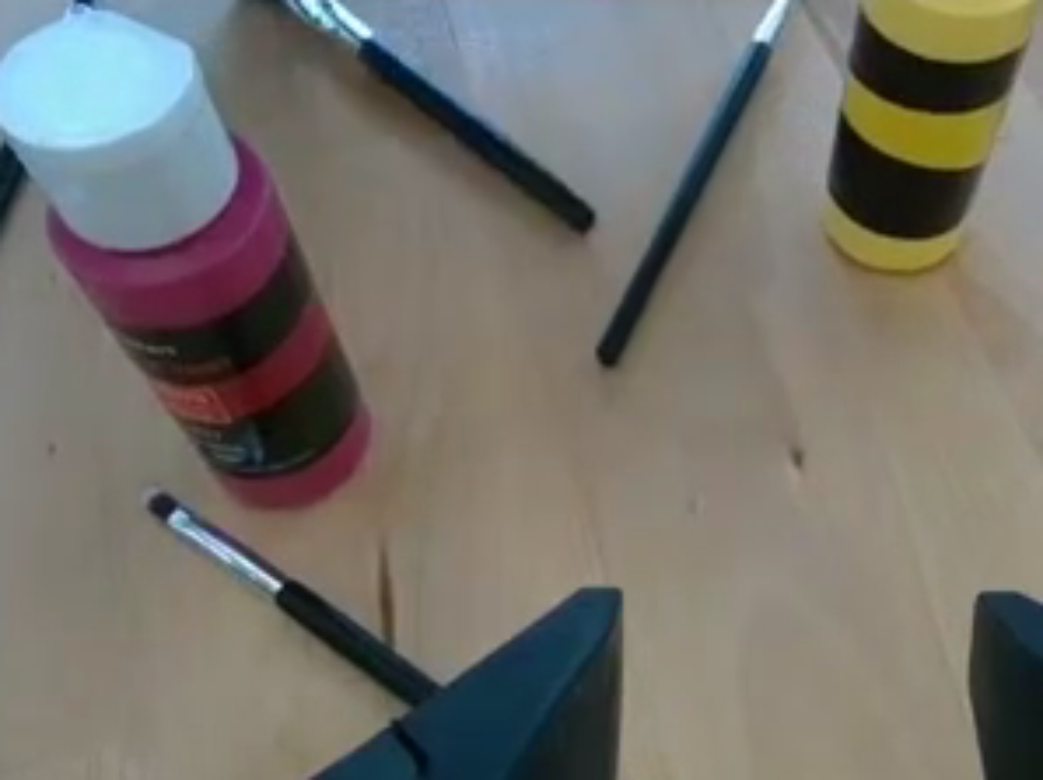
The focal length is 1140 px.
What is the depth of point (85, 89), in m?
0.151
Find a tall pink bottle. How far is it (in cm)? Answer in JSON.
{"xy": [169, 222], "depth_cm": 16.1}
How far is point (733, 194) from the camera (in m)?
0.275
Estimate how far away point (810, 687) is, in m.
0.214
